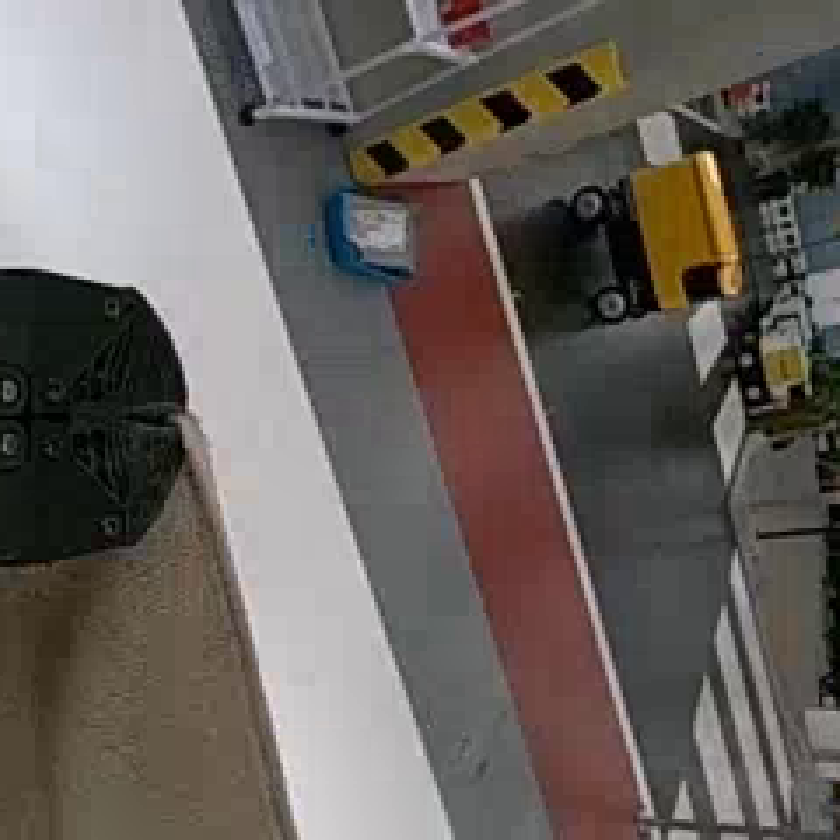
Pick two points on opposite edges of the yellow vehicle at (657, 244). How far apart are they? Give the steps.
Actual span ≈ 70.4 cm
Edge pixels: (640, 174), (674, 310)
Span in the image = √((674 - 640)² + (310 - 174)²) = 140 px
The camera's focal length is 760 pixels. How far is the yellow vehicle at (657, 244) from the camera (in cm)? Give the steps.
Depth = focal length × actual span / span in the image = 760 × 70.4 / 140 = 382.2 cm
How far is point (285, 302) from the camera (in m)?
1.847
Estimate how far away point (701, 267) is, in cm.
374.8
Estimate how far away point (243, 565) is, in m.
0.490
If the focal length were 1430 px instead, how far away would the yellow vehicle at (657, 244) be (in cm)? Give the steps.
Depth = focal length × actual span / span in the image = 1430 × 70.4 / 140 = 719.1 cm
